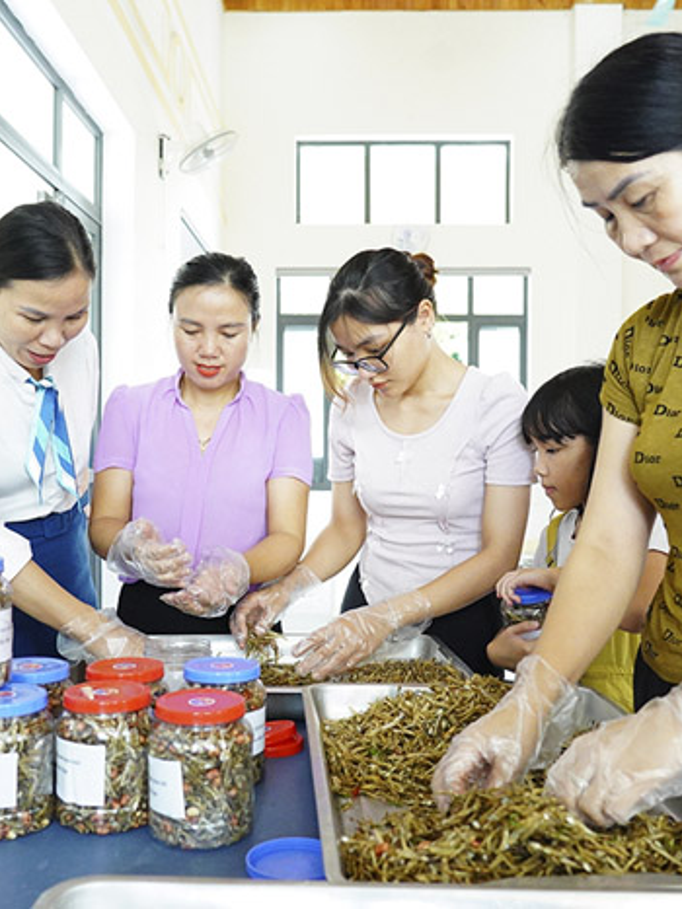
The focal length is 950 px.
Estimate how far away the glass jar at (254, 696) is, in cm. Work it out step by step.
Opposite edges: (185, 662), (263, 771)
True size ≈ 15.0 cm
Size in the image = √((263 − 185)² + (771 − 662)²) = 134 px
Depth = focal length × true size / size in the image = 950 × 15.0 / 134 = 106.3 cm
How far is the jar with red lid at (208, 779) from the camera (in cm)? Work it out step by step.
Opposite edges: (201, 687), (201, 850)
True size ≈ 15.6 cm
Size in the image = 850 − 687 = 163 px
Depth = focal length × true size / size in the image = 950 × 15.6 / 163 = 90.9 cm
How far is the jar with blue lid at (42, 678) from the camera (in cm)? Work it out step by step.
Opposite edges: (9, 681), (72, 681)
True size ≈ 7.2 cm
Size in the image = 72 − 9 = 63 px
Depth = focal length × true size / size in the image = 950 × 7.2 / 63 = 108.6 cm
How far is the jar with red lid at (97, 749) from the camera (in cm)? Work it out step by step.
Opposite edges: (103, 682), (103, 834)
True size ≈ 15.1 cm
Size in the image = 834 − 682 = 152 px
Depth = focal length × true size / size in the image = 950 × 15.1 / 152 = 94.4 cm
